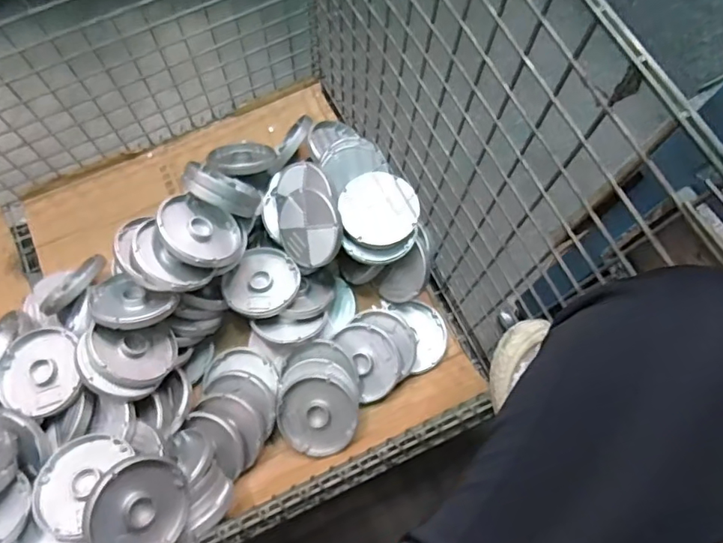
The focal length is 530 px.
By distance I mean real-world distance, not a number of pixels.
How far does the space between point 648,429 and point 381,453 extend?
1.172 feet

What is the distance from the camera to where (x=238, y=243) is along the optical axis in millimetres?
913

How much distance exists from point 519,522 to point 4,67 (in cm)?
96.5

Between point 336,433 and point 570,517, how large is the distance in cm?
62.7

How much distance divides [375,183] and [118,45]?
0.50 metres

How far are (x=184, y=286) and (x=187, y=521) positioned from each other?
34.8 centimetres

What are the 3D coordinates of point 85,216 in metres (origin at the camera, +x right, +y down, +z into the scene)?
(-0.582, -0.116, 1.093)

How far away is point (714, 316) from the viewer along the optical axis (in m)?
0.32

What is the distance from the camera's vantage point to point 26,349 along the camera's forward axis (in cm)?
83.3

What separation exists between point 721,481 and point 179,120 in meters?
1.10

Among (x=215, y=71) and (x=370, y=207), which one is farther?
(x=215, y=71)

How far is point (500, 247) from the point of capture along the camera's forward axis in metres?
0.72

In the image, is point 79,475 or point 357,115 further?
point 357,115

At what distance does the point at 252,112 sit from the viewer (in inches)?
46.16

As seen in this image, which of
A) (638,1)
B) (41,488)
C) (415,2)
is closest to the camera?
(415,2)

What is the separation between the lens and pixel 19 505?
70.0 centimetres

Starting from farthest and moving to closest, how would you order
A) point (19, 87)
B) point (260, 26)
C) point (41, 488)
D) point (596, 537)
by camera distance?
point (260, 26)
point (19, 87)
point (41, 488)
point (596, 537)

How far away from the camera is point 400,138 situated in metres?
0.90

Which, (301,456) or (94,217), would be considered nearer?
(301,456)

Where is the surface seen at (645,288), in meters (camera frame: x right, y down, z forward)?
(0.175, 0.010, 0.337)

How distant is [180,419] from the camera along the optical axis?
0.88 metres

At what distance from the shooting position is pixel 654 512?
31.2cm

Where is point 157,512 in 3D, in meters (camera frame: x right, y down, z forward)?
(-0.280, 0.330, 0.717)
